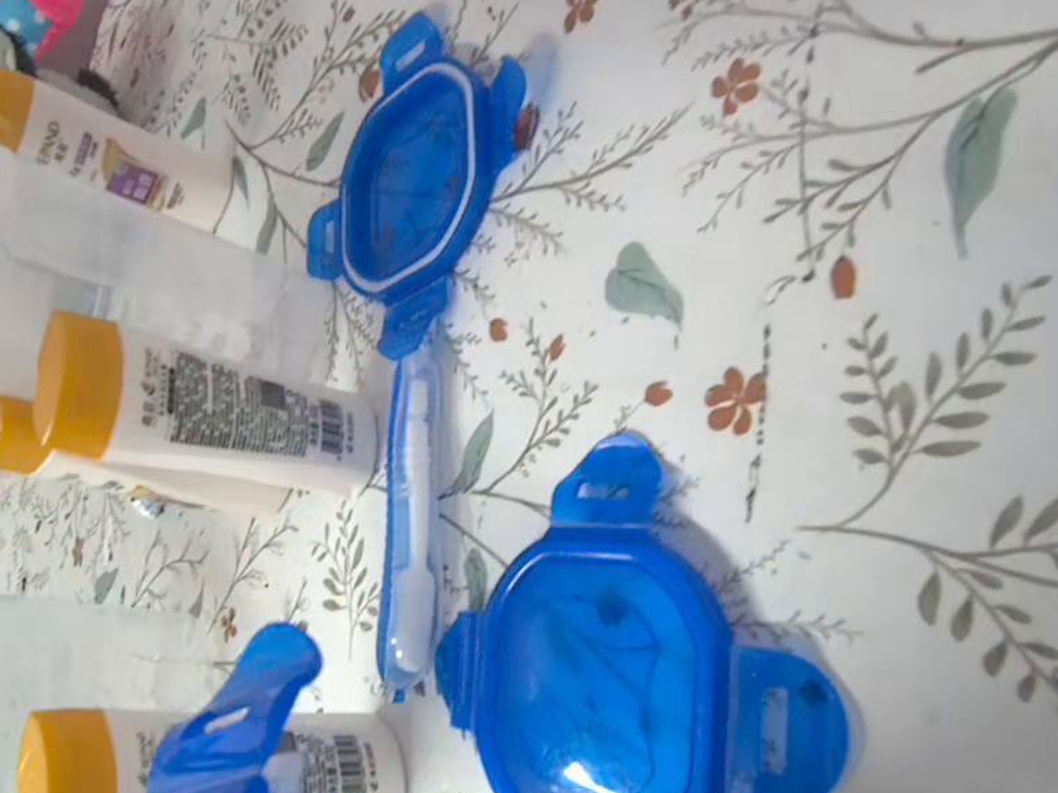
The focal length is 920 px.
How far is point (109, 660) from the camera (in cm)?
37.7
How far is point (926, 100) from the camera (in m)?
0.21
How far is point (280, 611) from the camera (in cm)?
38.2
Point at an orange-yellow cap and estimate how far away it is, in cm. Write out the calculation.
Pixel: (80, 354)
Opposite edges: (65, 452), (92, 318)
Size in pixels = sqrt((92 - 65)^2 + (452 - 318)^2) = 137 px
Real size ≈ 3.9 cm
Distance = focal length * real size / size in pixels = 920 * 3.9 / 137 = 26.2 cm
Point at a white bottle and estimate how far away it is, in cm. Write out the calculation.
Pixel: (144, 401)
Opposite edges: (190, 474), (222, 361)
Size in pixels = sqrt((222 - 190)^2 + (474 - 361)^2) = 117 px
Real size ≈ 3.7 cm
Distance = focal length * real size / size in pixels = 920 * 3.7 / 117 = 29.1 cm
